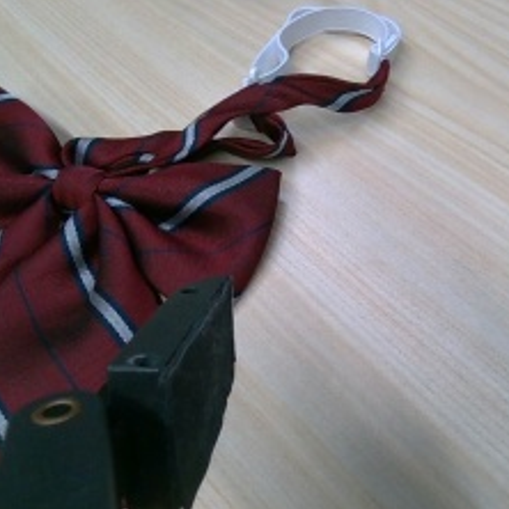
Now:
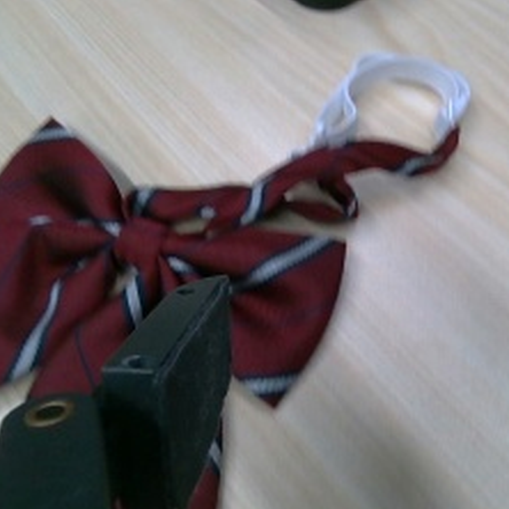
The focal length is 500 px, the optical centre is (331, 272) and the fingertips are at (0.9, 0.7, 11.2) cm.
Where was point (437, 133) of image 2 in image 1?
[370, 71]
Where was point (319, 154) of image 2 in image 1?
[251, 90]
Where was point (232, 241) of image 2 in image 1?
[166, 176]
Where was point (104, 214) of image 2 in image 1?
[44, 163]
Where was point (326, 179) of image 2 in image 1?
[258, 114]
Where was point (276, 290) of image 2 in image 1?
[209, 217]
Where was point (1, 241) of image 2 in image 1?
out of view
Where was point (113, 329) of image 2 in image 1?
[53, 266]
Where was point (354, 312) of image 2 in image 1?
[291, 238]
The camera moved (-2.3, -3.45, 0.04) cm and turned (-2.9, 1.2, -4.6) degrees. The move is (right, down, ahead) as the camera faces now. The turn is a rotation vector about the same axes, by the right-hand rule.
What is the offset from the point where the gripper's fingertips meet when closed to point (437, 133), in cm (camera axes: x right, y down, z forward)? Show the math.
In image 1: (370, 71)
Lens distortion: small
With the camera's turn undone = (370, 71) rotated by (2.9, -1.2, 4.6) degrees = (378, 45)
Disparity in y = 45 - 133 = -88 px
Pixels from centre = 45 - 272 = -227 px
Depth = (focal length * move down - pixels from centre * move ahead) / disparity = (500 * (-3.45) - (-227) * 0.04) / (-88) = (-1725 - (-9.08)) / (-88) = -1715.92 / (-88) = 19.5 cm
Right of the camera = (x - centre x) * depth / focal length = (437 - 331) * 19.5 / 500 = 4.1 cm
Down from the camera = (y - centre y) * depth / focal length = (133 - 272) * 19.5 / 500 = -5.4 cm
From the fingertips = (right, down, depth) - fingertips = (4.1, -5.4, 19.5) - (0.9, 0.7, 11.2) = (3.2, -6.1, 8.3) cm
Between the fingers? no
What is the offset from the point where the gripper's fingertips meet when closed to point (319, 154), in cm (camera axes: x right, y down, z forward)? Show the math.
In image 1: (251, 90)
Lens distortion: small
With the camera's turn undone = (251, 90) rotated by (2.9, -1.2, 4.6) degrees = (255, 54)
Disparity in y = 54 - 154 = -100 px
Pixels from centre = 54 - 272 = -218 px
Depth = (focal length * move down - pixels from centre * move ahead) / disparity = (500 * (-3.45) - (-218) * 0.04) / (-100) = (-1725 - (-8.72)) / (-100) = -1716.28 / (-100) = 17.2 cm
Right of the camera = (x - centre x) * depth / focal length = (319 - 331) * 17.2 / 500 = -0.4 cm
Down from the camera = (y - centre y) * depth / focal length = (154 - 272) * 17.2 / 500 = -4.1 cm
From the fingertips = (right, down, depth) - fingertips = (-0.4, -4.1, 17.2) - (0.9, 0.7, 11.2) = (-1.3, -4.8, 6.0) cm
Between the fingers? no
